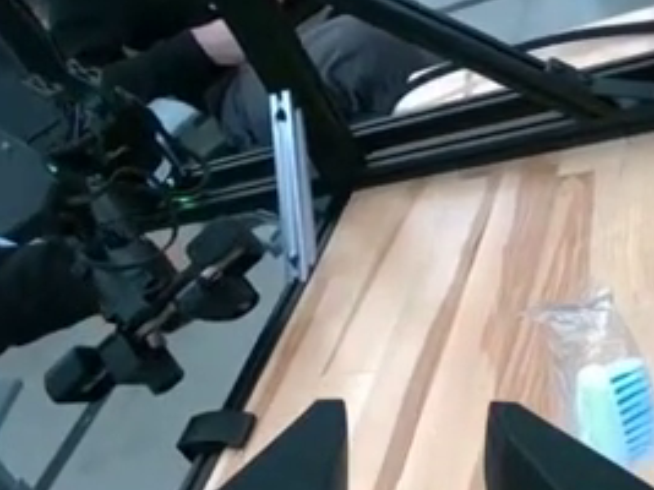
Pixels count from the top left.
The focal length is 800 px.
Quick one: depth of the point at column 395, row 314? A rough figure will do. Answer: ~54 cm.
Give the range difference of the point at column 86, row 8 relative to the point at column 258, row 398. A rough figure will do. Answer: ~91 cm.
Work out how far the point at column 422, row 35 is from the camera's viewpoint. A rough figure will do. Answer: ~57 cm.
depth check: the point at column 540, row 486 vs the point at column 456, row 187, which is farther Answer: The point at column 456, row 187.
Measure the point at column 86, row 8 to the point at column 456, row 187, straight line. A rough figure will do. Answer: ~106 cm.
